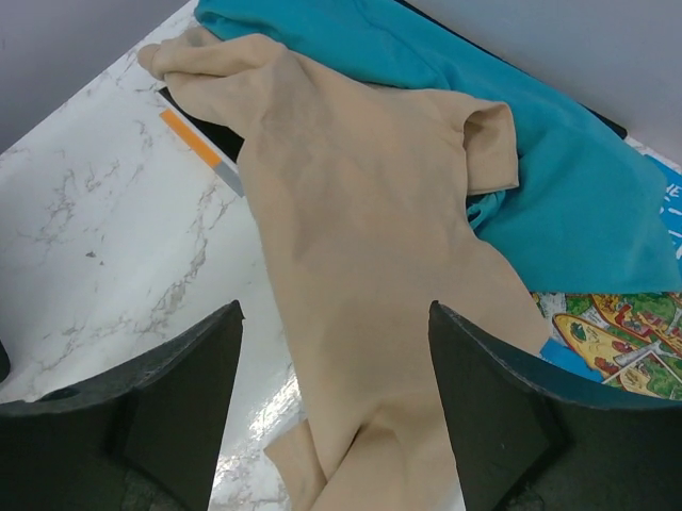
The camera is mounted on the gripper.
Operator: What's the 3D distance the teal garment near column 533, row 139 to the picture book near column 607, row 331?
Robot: About 5.1 inches.
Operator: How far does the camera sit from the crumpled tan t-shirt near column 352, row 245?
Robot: About 9.0 inches.
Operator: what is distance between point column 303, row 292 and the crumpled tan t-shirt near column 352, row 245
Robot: About 1.5 inches.
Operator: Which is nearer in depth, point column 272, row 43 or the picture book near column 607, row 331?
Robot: The picture book near column 607, row 331.
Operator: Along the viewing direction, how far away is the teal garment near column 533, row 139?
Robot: About 10.6 inches.
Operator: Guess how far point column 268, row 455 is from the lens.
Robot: About 11.2 inches.
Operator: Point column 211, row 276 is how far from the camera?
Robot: About 13.4 inches.
